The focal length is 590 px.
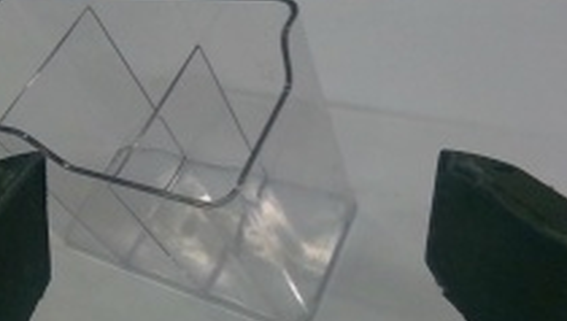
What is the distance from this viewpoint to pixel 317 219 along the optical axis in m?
0.205

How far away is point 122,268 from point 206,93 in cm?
8.8

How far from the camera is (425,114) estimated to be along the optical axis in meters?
0.258

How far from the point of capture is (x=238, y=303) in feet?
0.711

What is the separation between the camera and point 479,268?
96mm

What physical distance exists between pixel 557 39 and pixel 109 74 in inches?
7.29

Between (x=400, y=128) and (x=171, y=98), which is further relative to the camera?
(x=400, y=128)

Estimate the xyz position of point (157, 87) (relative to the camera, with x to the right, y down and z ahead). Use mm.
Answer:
(-49, -28, 225)

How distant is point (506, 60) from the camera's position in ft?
0.866

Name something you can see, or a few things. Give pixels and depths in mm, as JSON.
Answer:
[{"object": "box", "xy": [157, 165], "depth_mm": 273}]

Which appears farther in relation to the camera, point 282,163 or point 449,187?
point 282,163

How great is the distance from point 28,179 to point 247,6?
0.109 m

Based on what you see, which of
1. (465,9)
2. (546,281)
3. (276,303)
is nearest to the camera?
(546,281)

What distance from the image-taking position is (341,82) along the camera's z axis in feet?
0.926

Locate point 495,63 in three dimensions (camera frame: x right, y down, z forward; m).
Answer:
(0.088, -0.041, 0.264)

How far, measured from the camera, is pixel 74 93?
0.224 metres

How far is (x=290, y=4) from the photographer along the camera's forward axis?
161 mm

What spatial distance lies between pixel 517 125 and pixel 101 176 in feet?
0.539
